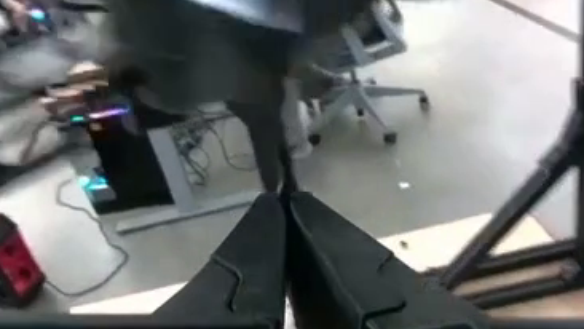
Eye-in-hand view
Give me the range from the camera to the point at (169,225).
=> 236 cm
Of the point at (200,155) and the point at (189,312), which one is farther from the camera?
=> The point at (200,155)
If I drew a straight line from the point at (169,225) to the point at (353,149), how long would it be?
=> 96 cm
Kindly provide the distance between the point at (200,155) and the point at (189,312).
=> 278 cm
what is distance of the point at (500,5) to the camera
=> 383 cm
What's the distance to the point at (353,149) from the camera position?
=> 260 cm
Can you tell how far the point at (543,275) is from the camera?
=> 73 cm
